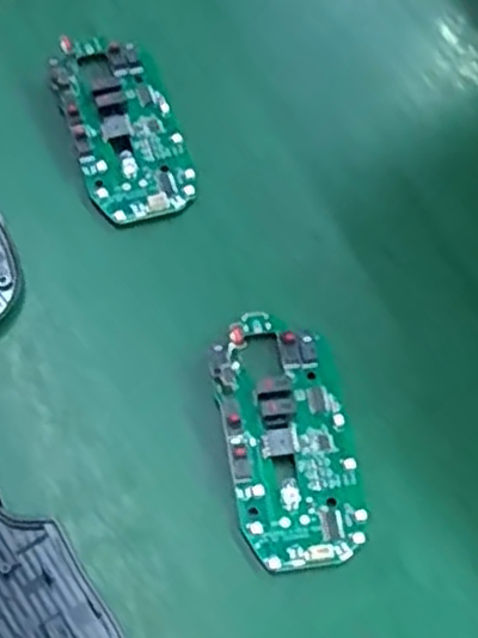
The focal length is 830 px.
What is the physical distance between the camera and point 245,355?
31.3cm

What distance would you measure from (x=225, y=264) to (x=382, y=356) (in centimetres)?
7.3

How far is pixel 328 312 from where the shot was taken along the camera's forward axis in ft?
1.093

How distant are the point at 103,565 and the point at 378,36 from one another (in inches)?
10.97

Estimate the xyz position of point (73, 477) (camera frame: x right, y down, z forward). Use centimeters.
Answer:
(-5.9, 5.7, 29.1)

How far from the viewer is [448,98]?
39.9 centimetres

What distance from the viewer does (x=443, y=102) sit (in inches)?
15.65

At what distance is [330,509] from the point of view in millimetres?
289

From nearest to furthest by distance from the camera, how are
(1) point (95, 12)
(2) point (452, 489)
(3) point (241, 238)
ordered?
(2) point (452, 489)
(3) point (241, 238)
(1) point (95, 12)

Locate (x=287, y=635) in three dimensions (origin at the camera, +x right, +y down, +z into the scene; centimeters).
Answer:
(1.7, 10.6, 26.8)

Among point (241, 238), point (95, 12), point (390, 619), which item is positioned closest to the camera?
point (390, 619)

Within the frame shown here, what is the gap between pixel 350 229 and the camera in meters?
0.359

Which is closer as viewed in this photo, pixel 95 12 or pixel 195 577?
pixel 195 577

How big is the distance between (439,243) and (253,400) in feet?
0.368

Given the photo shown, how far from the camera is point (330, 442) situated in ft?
0.989

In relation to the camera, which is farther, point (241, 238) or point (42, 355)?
point (241, 238)

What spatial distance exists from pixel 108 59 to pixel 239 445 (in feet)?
0.616

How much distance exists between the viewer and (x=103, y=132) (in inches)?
14.33

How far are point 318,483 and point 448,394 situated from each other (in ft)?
0.213

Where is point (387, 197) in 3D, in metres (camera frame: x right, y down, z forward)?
(0.063, -0.050, 0.370)

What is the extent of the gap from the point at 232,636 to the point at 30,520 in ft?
0.265

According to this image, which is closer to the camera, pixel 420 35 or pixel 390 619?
pixel 390 619

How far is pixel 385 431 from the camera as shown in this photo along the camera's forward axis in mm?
307
